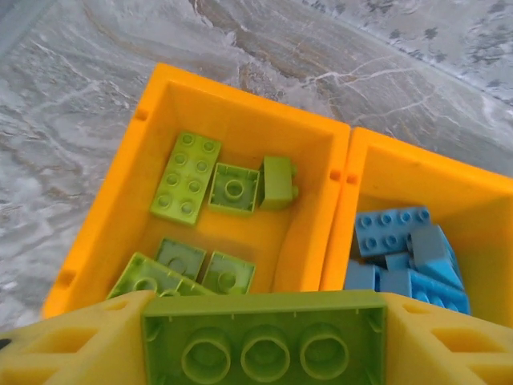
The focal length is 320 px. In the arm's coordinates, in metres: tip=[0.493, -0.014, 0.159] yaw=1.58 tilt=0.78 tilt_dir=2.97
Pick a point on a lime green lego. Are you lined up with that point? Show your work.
Lime green lego: at (264, 336)
Going straight down, the gripper lands at: (264, 311)
Error right in the image ≈ -0.002 m
Error up in the image ≈ -0.005 m
Image right, in the arm's axes = (cos(yaw), sin(yaw)) = (cos(1.58), sin(1.58)) = (-0.009, 1.000)
Image up, in the arm's axes = (-sin(yaw), cos(yaw)) = (-1.000, -0.009)
Move = error right · image right + error up · image up = -0.002 · (-0.009, 1.000) + (-0.005) · (-1.000, -0.009) = (0.005, -0.002) m
Target = tip + move = (0.493, -0.014) + (0.005, -0.002) = (0.498, -0.016) m
Distance to move = √(0.005² + (-0.002)²) = 0.005 m
Lined up (within 0.02 m)? 0.005 < 0.02, so yes
